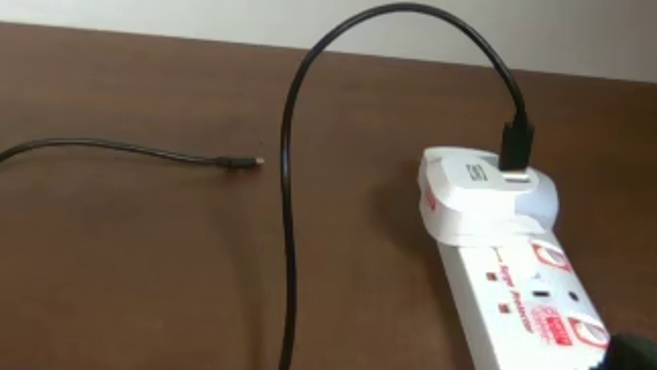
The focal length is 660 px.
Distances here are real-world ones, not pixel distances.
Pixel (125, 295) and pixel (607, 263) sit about 285 mm from each other.
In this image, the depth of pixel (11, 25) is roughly 578 mm.
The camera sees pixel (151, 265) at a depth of 354 mm.
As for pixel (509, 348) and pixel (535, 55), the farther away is pixel (535, 55).
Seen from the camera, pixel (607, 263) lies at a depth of 419 mm.
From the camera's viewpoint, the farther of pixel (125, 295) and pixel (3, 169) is pixel (3, 169).
